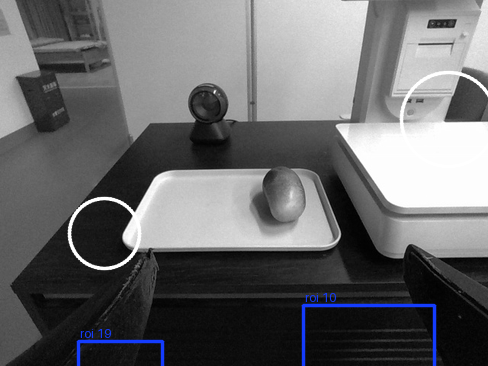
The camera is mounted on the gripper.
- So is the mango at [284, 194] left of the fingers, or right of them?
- Right
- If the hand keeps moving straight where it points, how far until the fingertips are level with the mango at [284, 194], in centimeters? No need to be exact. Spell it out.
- Thirty-one centimetres
